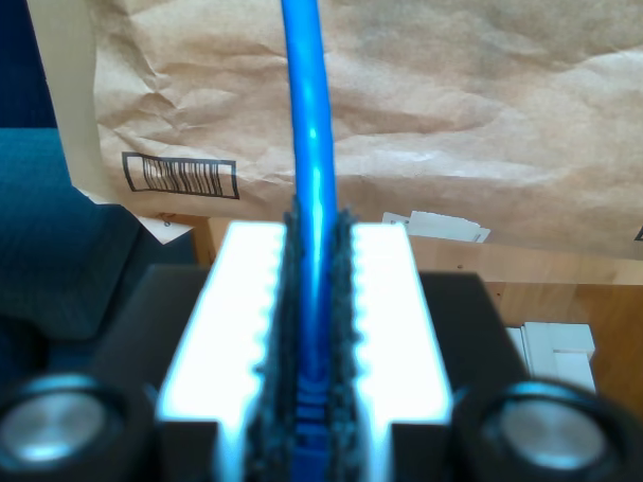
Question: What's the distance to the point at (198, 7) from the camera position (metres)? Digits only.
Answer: 0.375

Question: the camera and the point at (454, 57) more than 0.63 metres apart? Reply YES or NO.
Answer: NO

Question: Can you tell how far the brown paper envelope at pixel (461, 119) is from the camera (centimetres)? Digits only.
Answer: 41.0

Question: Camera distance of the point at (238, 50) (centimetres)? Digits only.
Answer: 39.0

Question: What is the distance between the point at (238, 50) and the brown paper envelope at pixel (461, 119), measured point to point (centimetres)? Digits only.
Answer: 14.5

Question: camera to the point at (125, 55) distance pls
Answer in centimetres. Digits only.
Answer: 39.8

